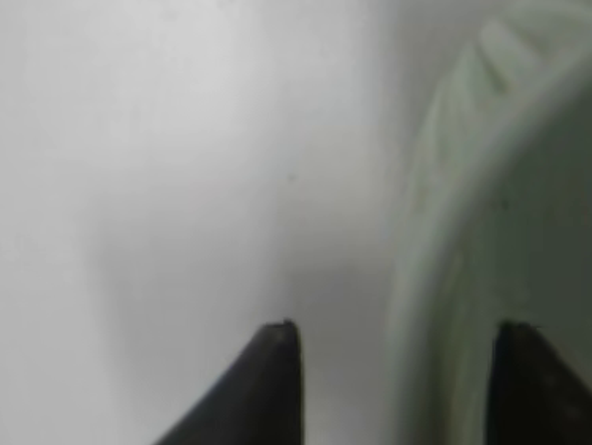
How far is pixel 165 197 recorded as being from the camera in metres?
0.150

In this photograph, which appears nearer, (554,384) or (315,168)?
(554,384)

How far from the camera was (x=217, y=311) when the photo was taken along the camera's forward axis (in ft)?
0.520

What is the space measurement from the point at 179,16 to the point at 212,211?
3.7 cm

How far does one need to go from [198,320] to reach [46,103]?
5.0 cm

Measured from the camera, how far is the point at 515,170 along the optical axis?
5.59 inches

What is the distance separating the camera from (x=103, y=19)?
13.8 cm

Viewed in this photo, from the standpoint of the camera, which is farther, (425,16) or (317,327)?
(317,327)

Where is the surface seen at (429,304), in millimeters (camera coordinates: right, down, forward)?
(27, 16, 154)

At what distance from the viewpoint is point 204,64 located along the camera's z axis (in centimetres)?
13.9

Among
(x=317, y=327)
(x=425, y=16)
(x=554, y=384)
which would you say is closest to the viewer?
(x=554, y=384)

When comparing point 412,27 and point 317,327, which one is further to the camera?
point 317,327

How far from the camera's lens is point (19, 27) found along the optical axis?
5.50 inches

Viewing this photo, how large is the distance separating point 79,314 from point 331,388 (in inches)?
2.06

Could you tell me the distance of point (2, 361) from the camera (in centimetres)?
16.6

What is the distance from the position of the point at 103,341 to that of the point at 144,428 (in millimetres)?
22

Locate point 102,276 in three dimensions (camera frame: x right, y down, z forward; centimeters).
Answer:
(-3.7, 1.0, 15.7)

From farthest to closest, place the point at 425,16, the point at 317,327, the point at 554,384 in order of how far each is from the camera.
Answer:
the point at 317,327
the point at 425,16
the point at 554,384

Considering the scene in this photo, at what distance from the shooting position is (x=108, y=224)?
0.153 m

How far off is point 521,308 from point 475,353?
0.044 ft

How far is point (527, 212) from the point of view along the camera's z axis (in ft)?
0.473

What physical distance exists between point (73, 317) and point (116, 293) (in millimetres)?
10

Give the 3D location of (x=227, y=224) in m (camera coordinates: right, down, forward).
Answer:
(-0.013, 0.000, 0.151)
